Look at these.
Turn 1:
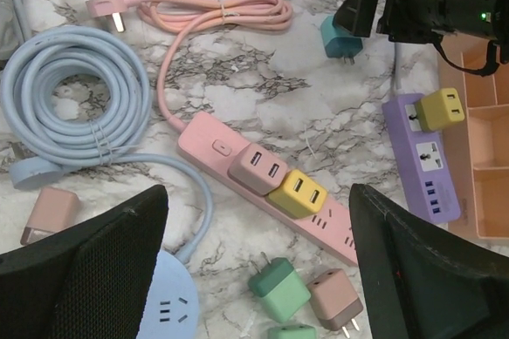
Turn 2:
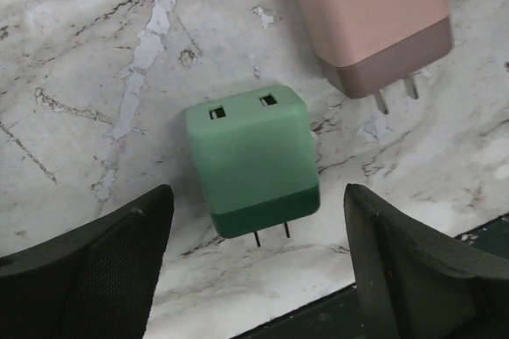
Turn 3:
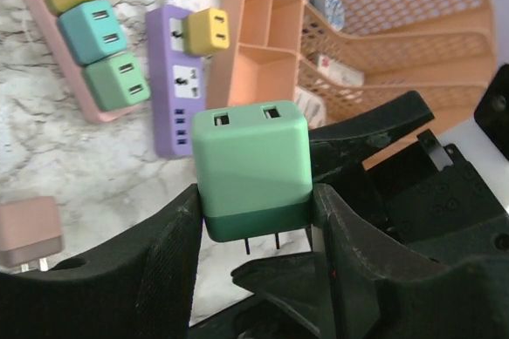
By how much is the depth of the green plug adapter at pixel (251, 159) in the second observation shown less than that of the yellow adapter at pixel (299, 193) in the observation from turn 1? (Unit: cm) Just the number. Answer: 19.8
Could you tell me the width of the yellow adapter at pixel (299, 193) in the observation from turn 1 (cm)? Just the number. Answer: 4.0
